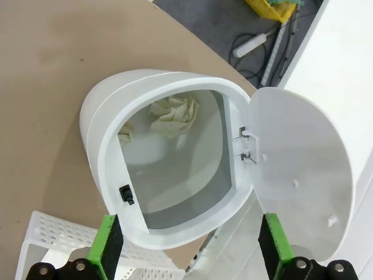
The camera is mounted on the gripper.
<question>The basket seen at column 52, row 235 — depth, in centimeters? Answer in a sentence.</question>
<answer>The basket seen at column 52, row 235 has a depth from the camera of 22.8 centimeters.</answer>
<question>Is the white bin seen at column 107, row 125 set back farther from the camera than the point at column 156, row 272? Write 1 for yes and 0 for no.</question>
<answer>0</answer>
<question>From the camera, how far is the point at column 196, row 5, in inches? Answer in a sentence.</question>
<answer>The distance between the lens and the point at column 196, row 5 is 45.8 inches.</answer>
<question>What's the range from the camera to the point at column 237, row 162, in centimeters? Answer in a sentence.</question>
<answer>The point at column 237, row 162 is at a depth of 21.1 centimeters.</answer>
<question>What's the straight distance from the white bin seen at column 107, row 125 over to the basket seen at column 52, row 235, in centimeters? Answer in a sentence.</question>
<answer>The actual distance between the white bin seen at column 107, row 125 and the basket seen at column 52, row 235 is close to 16.9 centimeters.</answer>
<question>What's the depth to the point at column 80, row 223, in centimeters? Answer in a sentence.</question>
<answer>Seen from the camera, the point at column 80, row 223 lies at a depth of 29.2 centimeters.</answer>
